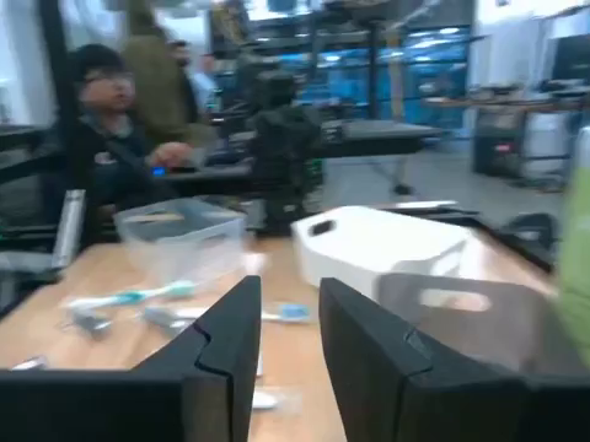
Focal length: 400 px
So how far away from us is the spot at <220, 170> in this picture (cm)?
107.2 cm.
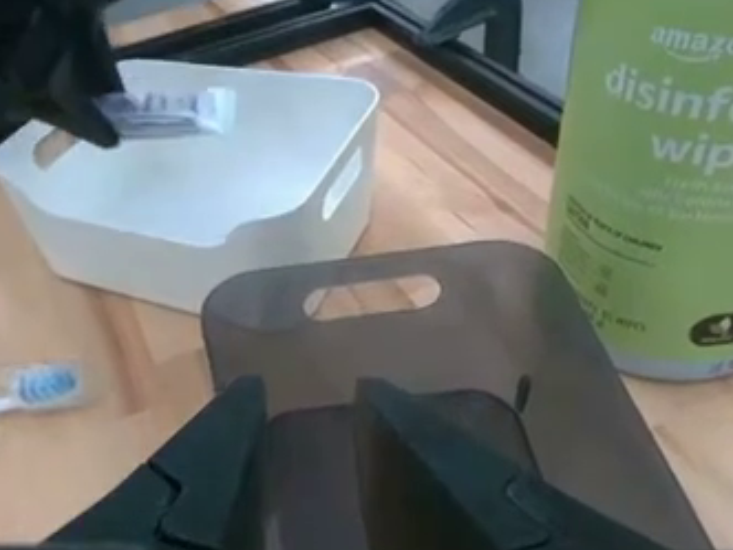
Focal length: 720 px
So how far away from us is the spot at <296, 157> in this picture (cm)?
45.4 cm.
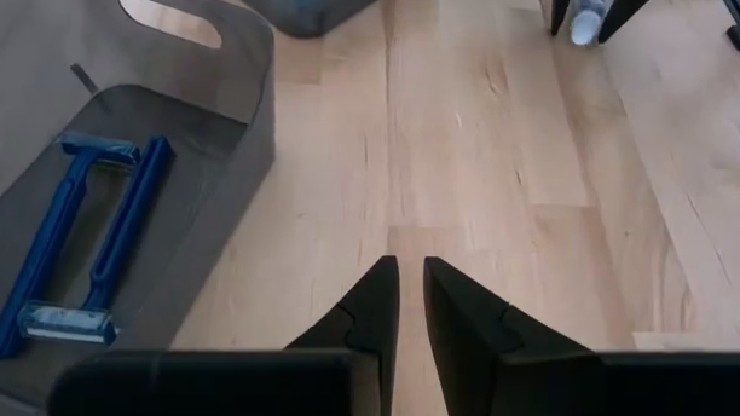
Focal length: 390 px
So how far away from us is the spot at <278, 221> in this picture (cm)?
22.5 cm.
